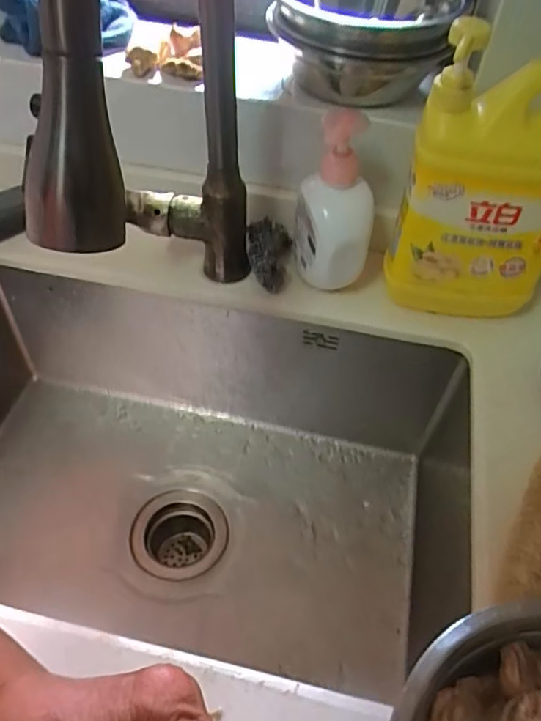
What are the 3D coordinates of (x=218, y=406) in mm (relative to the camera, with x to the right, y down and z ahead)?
(-67, 59, 744)

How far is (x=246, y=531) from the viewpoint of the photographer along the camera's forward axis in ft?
2.187

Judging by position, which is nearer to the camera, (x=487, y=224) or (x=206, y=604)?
(x=487, y=224)

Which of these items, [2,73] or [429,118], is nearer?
[429,118]

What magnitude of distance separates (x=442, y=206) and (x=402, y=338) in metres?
0.151

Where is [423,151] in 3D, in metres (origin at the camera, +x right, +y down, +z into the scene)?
(0.124, -0.170, 0.468)

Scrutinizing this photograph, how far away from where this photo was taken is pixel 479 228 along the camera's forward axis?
0.497 m

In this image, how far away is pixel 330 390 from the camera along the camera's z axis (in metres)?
0.703

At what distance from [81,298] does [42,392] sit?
0.572 ft

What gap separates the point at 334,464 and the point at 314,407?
7.6cm

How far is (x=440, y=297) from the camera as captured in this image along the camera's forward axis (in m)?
0.563

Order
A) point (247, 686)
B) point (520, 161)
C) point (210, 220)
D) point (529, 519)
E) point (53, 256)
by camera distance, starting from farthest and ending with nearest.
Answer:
point (53, 256) > point (210, 220) > point (520, 161) > point (529, 519) > point (247, 686)

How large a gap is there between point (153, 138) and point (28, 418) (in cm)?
37.8

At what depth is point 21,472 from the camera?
27.30 inches

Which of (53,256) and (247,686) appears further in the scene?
(53,256)

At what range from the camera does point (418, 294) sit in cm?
56.8

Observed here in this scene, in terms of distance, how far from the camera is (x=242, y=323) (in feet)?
2.077

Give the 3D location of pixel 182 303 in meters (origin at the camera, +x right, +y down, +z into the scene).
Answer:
(-0.097, -0.062, 0.630)

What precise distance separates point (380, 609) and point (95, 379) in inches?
17.50

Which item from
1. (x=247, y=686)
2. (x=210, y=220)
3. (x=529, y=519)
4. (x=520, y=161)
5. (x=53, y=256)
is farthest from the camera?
(x=53, y=256)

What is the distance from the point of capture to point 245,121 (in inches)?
24.29

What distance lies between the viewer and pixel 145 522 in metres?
0.652

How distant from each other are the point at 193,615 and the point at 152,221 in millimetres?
408
